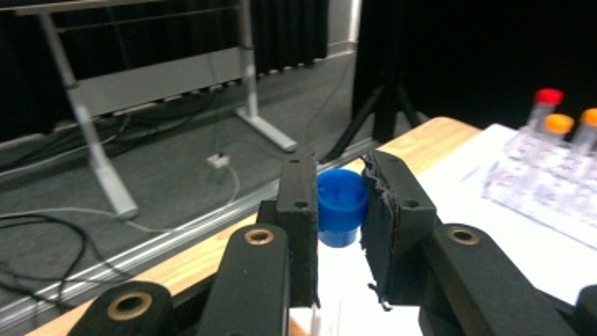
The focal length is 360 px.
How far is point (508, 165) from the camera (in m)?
0.40
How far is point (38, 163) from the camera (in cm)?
156.0
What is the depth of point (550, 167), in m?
0.38
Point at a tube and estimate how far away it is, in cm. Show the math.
Position in the image: (340, 207)
Edges: (342, 168), (342, 247)
Apparent size = 247 - 168 = 79 px
Actual size ≈ 2.1 cm
Distance from the camera = focal length * actual size / apparent size = 360 * 2.1 / 79 = 9.6 cm
